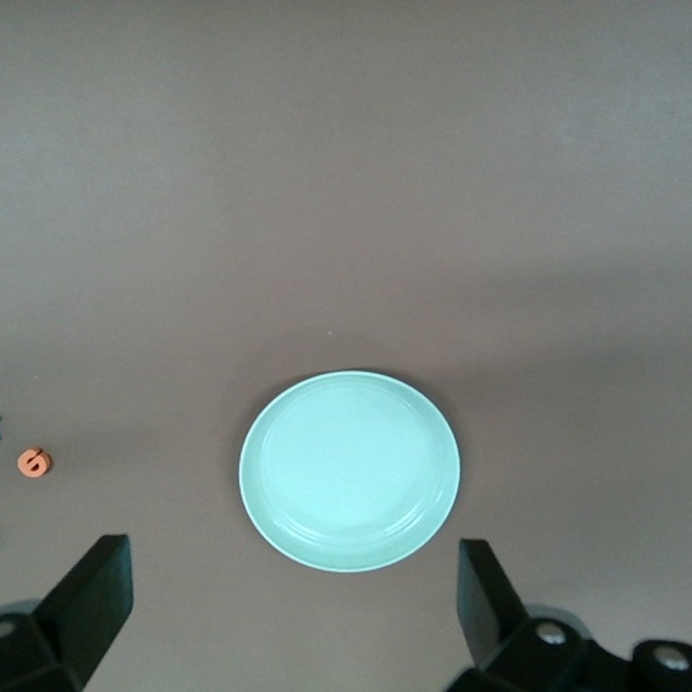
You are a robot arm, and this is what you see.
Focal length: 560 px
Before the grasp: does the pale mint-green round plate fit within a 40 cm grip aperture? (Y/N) Y
